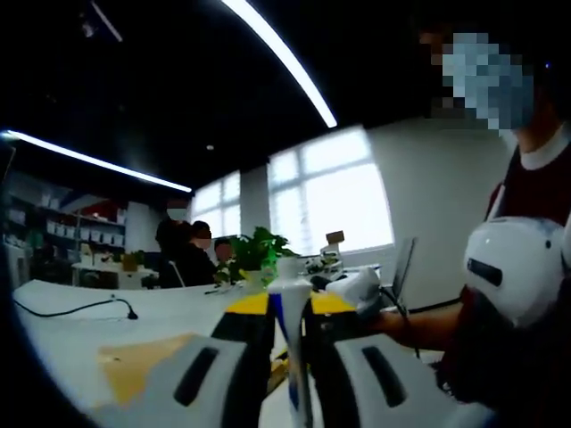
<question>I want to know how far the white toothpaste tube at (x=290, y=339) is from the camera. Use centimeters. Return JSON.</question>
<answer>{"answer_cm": 9.6}</answer>
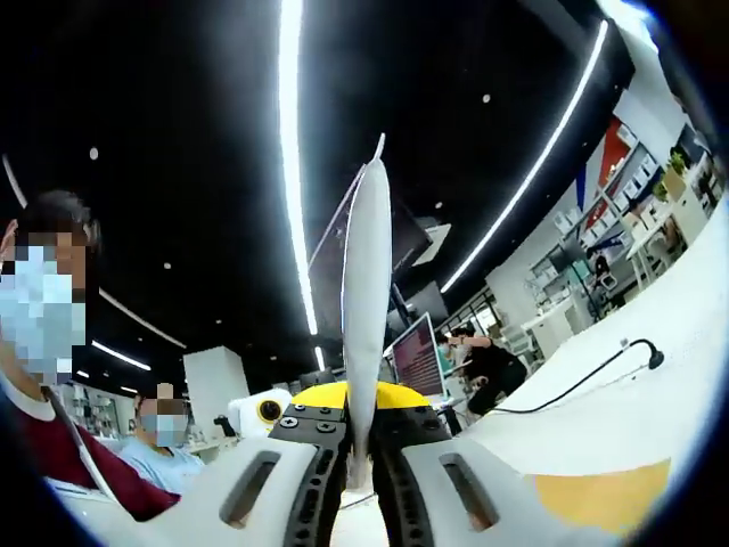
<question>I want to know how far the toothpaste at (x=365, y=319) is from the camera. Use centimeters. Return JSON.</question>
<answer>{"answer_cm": 6.7}</answer>
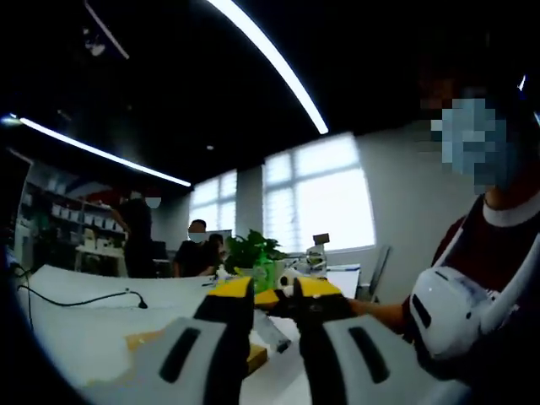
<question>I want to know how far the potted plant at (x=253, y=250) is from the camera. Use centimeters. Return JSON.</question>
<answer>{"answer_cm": 93.3}</answer>
